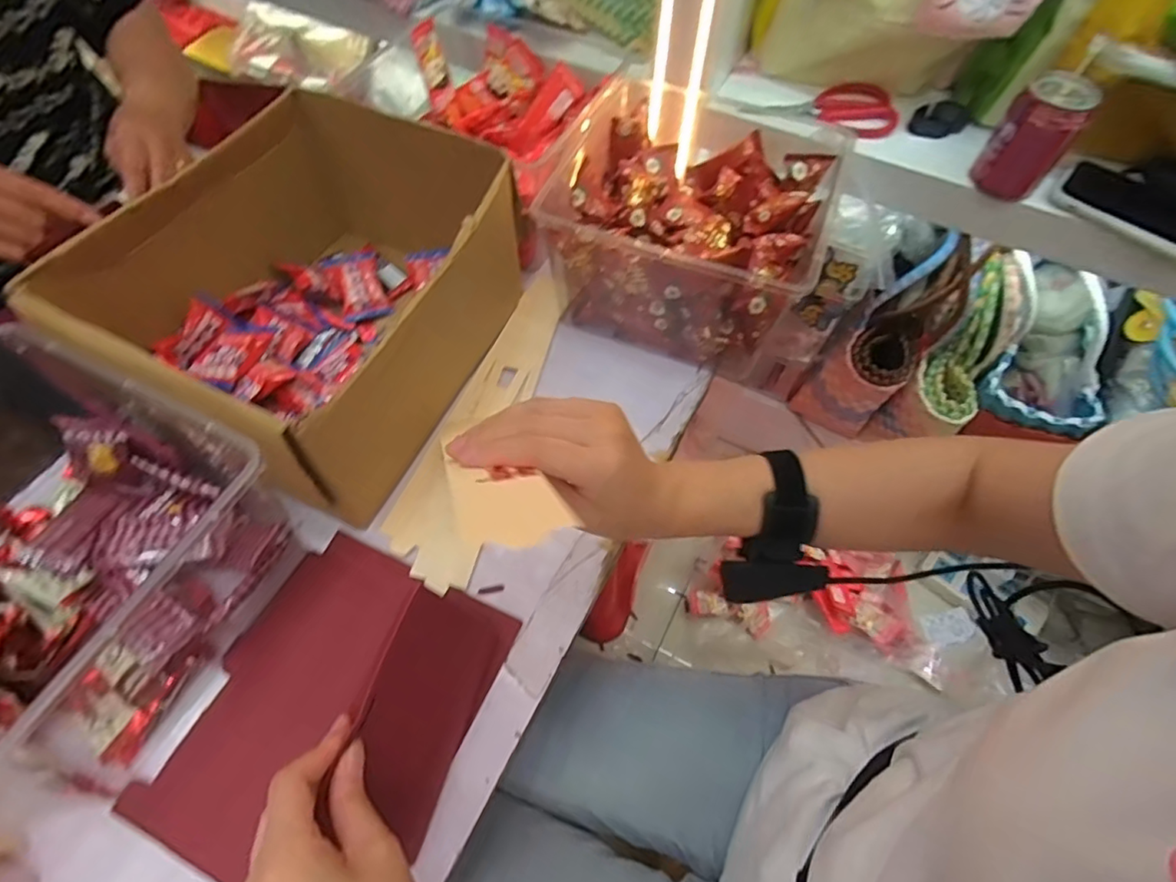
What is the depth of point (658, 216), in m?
0.538
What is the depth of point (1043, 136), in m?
0.516
